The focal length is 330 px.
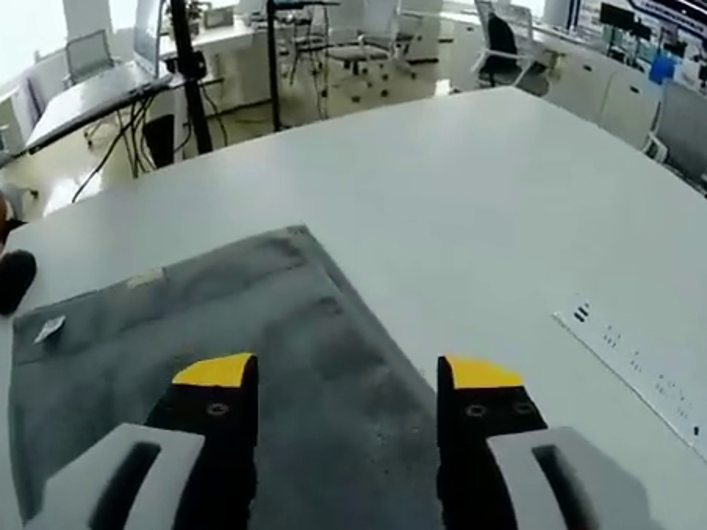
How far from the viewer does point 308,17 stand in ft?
5.42

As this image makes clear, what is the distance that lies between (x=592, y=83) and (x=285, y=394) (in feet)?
8.59

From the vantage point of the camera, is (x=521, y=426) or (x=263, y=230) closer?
(x=521, y=426)

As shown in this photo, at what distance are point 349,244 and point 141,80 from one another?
0.44 m

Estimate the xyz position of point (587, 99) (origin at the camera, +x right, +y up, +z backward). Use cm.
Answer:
(171.2, 109.3, -170.2)

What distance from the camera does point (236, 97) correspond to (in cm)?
253.6

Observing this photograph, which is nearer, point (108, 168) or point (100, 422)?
point (100, 422)

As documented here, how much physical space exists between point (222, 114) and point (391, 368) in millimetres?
2870

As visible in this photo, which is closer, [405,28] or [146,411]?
[146,411]

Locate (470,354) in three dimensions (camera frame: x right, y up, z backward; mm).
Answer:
(92, -73, -246)

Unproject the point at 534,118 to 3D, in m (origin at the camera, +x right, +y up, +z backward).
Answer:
(0.401, 0.303, -0.590)

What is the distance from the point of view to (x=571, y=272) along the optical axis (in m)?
0.30

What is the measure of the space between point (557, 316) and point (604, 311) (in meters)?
0.06

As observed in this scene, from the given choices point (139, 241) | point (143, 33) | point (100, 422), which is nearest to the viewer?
point (100, 422)

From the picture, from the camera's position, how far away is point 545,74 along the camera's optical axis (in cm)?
194.4

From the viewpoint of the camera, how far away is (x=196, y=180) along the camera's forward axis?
1.328ft

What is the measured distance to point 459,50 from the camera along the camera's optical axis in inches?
105.31

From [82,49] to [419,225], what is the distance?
3533 millimetres

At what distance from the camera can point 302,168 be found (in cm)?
42.6

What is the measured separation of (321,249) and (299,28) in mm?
1968

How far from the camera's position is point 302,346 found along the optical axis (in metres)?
0.25

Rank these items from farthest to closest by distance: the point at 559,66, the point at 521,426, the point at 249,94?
the point at 249,94 > the point at 559,66 > the point at 521,426

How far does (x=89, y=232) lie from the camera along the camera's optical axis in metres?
0.33
